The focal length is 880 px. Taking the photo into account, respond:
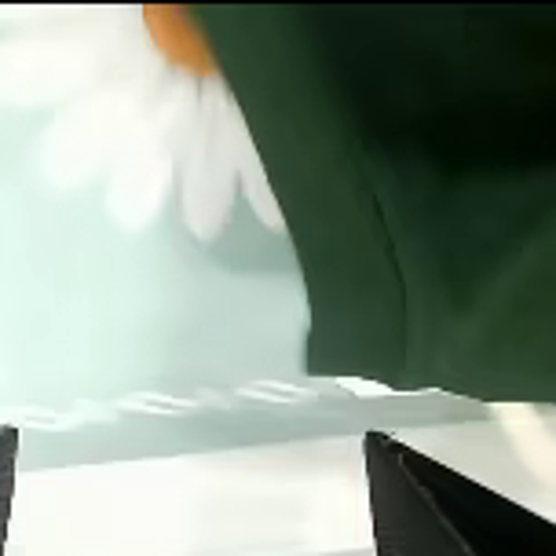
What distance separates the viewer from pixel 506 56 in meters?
0.24

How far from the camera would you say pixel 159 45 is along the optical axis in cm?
22.1

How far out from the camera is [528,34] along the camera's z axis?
0.24 m

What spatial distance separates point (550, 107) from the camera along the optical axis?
25.2 cm

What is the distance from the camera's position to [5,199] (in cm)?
22.6
